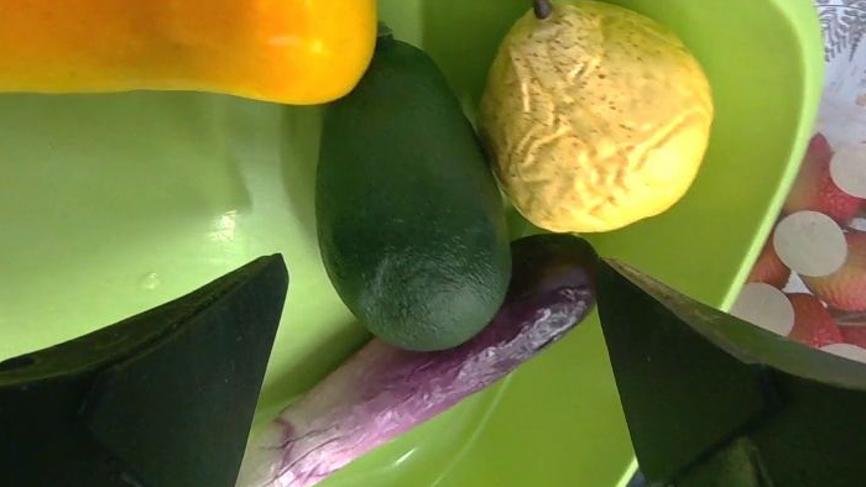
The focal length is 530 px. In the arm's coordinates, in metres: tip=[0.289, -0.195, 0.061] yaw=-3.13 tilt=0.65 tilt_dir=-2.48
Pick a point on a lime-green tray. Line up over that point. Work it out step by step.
Lime-green tray: pixel (102, 198)
Spot straight below the gripper: (437, 267)
Offset right in the picture ≈ -0.076 m
Offset up in the picture ≈ 0.020 m
Picture right, in the arm's axes = (cos(yaw), sin(yaw)) = (cos(-3.13), sin(-3.13)) = (-1.000, -0.012)
Picture up, in the arm's axes = (-sin(yaw), cos(yaw)) = (0.012, -1.000)
Move = offset right × picture right + offset up × picture up = -0.076 × (-1.000, -0.012) + 0.020 × (0.012, -1.000) = (0.076, -0.019) m
Target = tip + move = (0.289, -0.195) + (0.076, -0.019) = (0.365, -0.214) m
Length of the move = √(0.076² + (-0.019)²) = 0.078 m
Lined up already (within 0.02 m)? 0.078 ≥ 0.02, so no
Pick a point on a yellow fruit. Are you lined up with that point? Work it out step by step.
Yellow fruit: pixel (598, 97)
Spot straight below the gripper: (437, 267)
Offset right in the picture ≈ 0.042 m
Offset up in the picture ≈ 0.047 m
Picture right, in the arm's axes = (cos(yaw), sin(yaw)) = (cos(-3.13), sin(-3.13)) = (-1.000, -0.012)
Picture up, in the arm's axes = (-sin(yaw), cos(yaw)) = (0.012, -1.000)
Move = offset right × picture right + offset up × picture up = 0.042 × (-1.000, -0.012) + 0.047 × (0.012, -1.000) = (-0.041, -0.048) m
Target = tip + move = (0.289, -0.195) + (-0.041, -0.048) = (0.248, -0.243) m
Length of the move = √((-0.041)² + (-0.048)²) = 0.063 m
Lined up (within 0.02 m)? 0.063 ≥ 0.02, so no
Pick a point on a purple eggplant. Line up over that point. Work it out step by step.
Purple eggplant: pixel (394, 386)
Spot straight below the gripper: (437, 267)
Offset right in the picture ≈ -0.007 m
Offset up in the picture ≈ -0.062 m
Picture right, in the arm's axes = (cos(yaw), sin(yaw)) = (cos(-3.13), sin(-3.13)) = (-1.000, -0.012)
Picture up, in the arm's axes = (-sin(yaw), cos(yaw)) = (0.012, -1.000)
Move = offset right × picture right + offset up × picture up = -0.007 × (-1.000, -0.012) + (-0.062) × (0.012, -1.000) = (0.006, 0.062) m
Target = tip + move = (0.289, -0.195) + (0.006, 0.062) = (0.295, -0.133) m
Length of the move = √(0.006² + 0.062²) = 0.062 m
Lined up already (within 0.02 m)? 0.062 ≥ 0.02, so no
